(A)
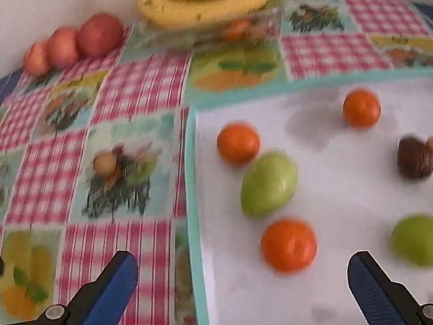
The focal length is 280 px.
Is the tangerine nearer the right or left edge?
right

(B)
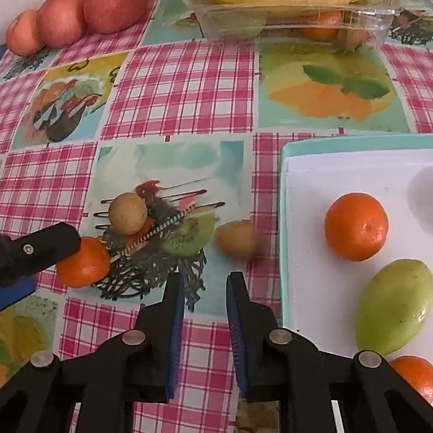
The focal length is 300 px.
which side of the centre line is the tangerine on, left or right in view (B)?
right

